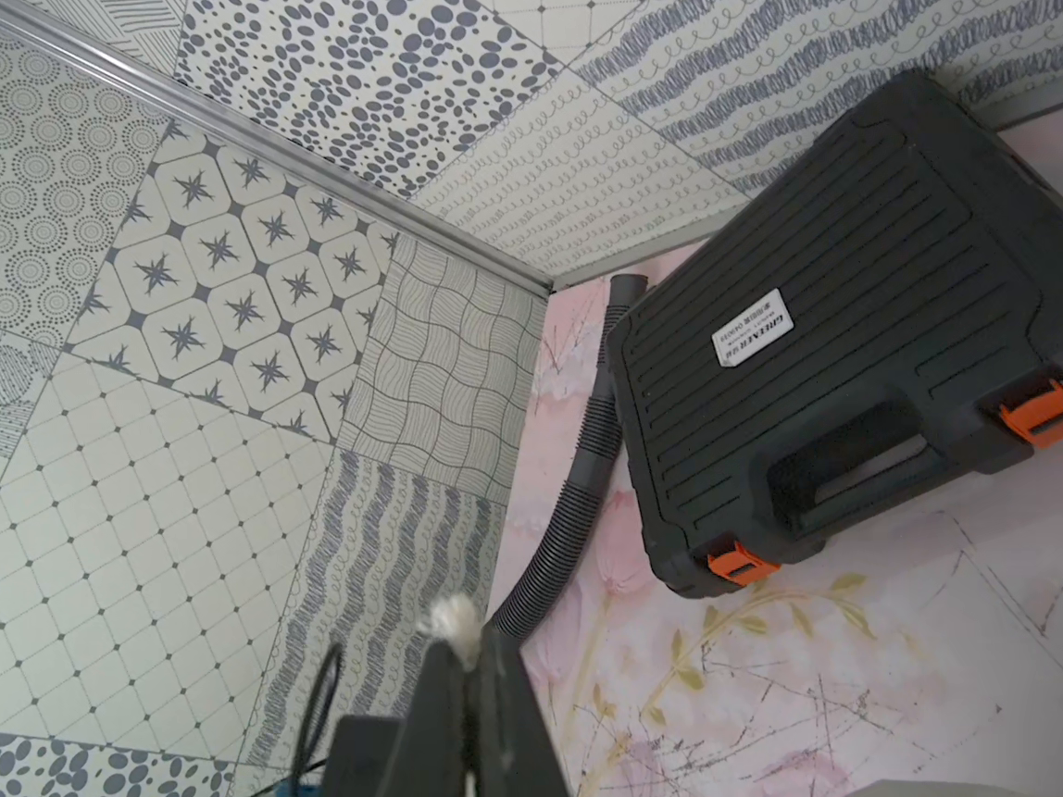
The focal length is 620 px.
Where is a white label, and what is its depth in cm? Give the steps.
Location: (766, 323)
Opposite edges: (716, 351), (785, 308)
Apparent size = sqrt((785 - 716)^2 + (351 - 308)^2) = 81 px
True size ≈ 6.6 cm
Distance from the camera = focal length * true size / apparent size = 620 * 6.6 / 81 = 50.5 cm
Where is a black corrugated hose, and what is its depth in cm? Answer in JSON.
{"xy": [544, 581], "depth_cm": 71.8}
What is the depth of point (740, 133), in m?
0.62
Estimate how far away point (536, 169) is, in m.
0.77
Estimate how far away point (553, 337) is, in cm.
95.0
